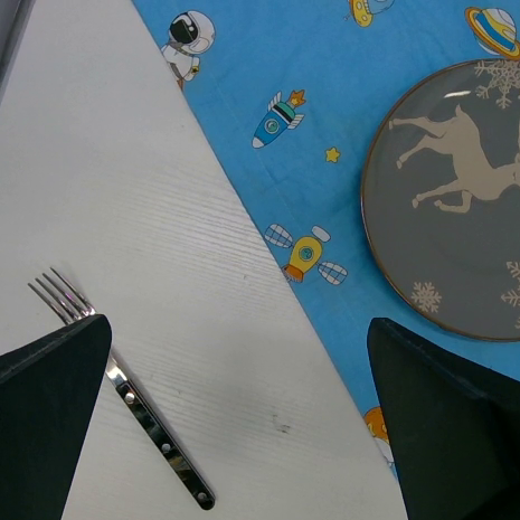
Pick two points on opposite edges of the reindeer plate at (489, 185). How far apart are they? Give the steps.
Real span ≈ 21.0 cm
Edge pixels: (489, 60), (489, 339)
Span in pixels = 339 - 60 = 279 px
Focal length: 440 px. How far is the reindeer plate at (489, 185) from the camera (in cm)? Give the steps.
Distance from the camera = focal length · real span / span in pixels = 440 · 21.0 / 279 = 33.1 cm
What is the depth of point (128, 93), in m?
0.34
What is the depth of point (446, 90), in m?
0.33
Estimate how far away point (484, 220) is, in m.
0.34
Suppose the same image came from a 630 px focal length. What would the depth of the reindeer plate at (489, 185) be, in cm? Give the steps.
Distance from the camera = focal length · real span / span in pixels = 630 · 21.0 / 279 = 47.4 cm
